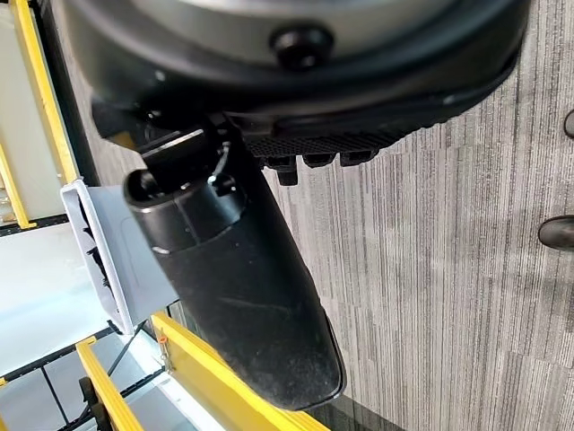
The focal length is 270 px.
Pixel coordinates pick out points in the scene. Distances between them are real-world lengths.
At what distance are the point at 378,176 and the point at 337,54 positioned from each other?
0.646m

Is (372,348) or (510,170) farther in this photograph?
(372,348)

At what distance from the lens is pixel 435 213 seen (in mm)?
585

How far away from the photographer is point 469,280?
57.9cm

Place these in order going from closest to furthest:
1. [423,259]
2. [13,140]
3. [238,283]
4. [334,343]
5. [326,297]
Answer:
[238,283] → [334,343] → [423,259] → [326,297] → [13,140]

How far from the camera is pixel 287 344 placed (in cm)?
7.7

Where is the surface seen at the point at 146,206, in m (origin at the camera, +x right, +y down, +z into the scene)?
(-0.031, -0.004, 0.060)

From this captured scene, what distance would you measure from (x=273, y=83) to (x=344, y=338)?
3.006 ft

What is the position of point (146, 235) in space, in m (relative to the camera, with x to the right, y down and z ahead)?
(-0.033, 0.002, 0.064)

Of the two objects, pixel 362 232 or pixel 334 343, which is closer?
pixel 334 343

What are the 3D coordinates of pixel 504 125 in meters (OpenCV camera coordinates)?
(0.388, -0.178, 0.474)

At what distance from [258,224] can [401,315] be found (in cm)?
75.0

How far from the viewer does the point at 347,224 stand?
0.737 meters

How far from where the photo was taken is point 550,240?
1.547 ft

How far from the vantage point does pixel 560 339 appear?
1.660 ft

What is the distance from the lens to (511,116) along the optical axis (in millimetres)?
465

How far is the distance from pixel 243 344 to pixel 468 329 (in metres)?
0.711

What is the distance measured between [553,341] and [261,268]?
721mm

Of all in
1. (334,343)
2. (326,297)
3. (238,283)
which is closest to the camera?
(238,283)

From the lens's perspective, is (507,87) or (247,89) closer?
(247,89)

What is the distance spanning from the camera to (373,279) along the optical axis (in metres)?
0.732

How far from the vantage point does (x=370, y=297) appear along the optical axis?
0.754 m
